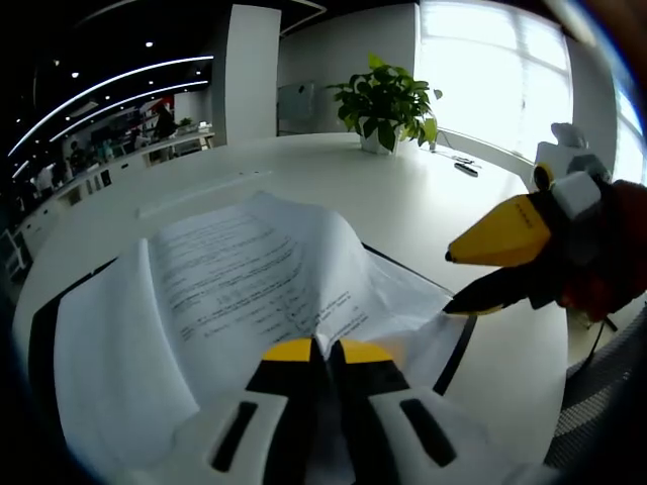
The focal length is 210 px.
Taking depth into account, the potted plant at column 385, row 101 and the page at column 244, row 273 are 644 millimeters apart.
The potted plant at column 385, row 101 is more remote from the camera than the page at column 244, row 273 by 370 millimeters.
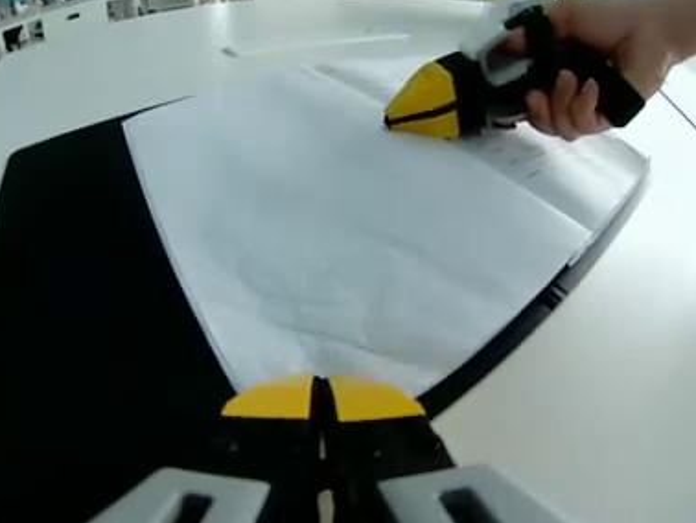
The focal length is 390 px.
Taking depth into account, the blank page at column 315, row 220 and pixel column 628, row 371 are 167 millimeters apart.
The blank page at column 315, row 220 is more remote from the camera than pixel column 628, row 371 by 55 millimeters.
